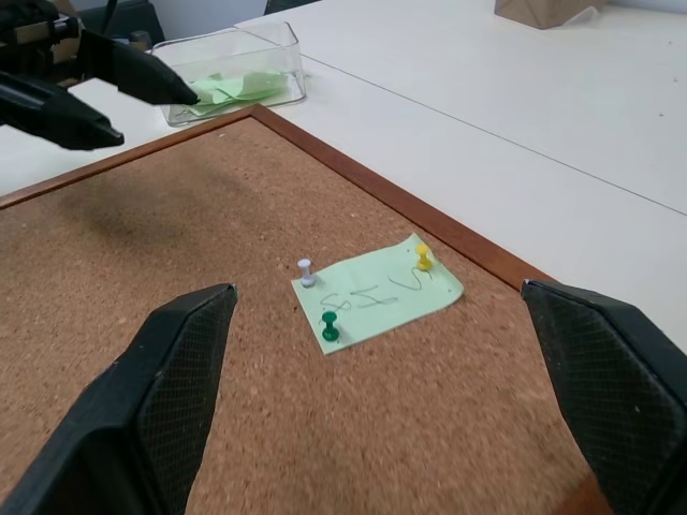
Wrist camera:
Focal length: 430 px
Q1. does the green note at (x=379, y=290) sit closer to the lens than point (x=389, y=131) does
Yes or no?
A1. yes

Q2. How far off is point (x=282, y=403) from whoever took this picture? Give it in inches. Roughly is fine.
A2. around 7 inches

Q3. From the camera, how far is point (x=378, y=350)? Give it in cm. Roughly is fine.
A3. around 19 centimeters

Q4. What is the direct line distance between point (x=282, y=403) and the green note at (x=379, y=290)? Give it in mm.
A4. around 73 millimeters

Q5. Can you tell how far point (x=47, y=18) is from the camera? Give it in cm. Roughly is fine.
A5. around 22 centimeters

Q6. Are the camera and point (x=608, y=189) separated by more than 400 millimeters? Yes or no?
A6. no

